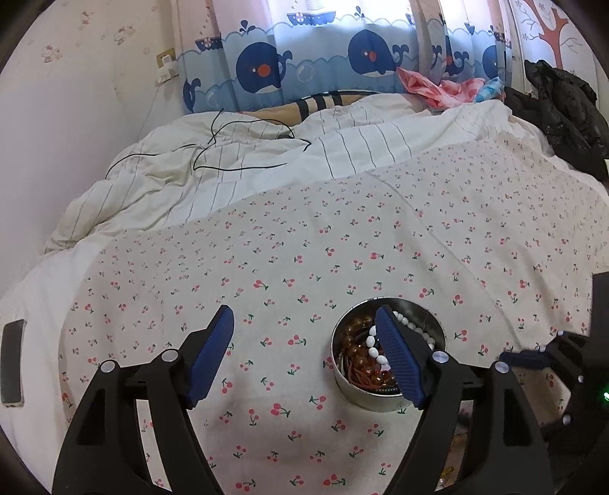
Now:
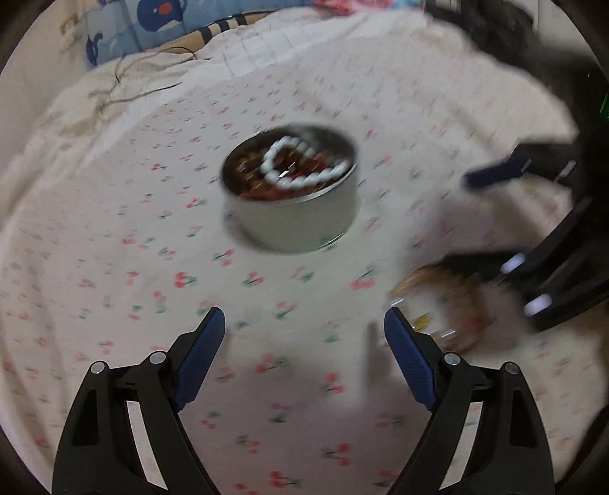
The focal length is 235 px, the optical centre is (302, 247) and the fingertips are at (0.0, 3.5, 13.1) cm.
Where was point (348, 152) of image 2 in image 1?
[438, 331]
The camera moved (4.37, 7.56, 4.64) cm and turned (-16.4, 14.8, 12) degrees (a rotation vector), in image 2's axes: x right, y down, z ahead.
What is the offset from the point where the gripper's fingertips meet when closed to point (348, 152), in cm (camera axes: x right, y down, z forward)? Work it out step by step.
Same point in image 1: (438, 331)
Lens distortion: too large to triangulate
Depth ≈ 16.0 cm
Right of the camera ≈ 3.3 cm
Down from the camera ≈ -7.0 cm
From the fingertips = (right, down, depth) - fingertips = (3.3, -7.0, 16.0) - (0.0, 3.5, 13.1) = (3.3, -10.5, 2.9) cm
Between the fingers? no
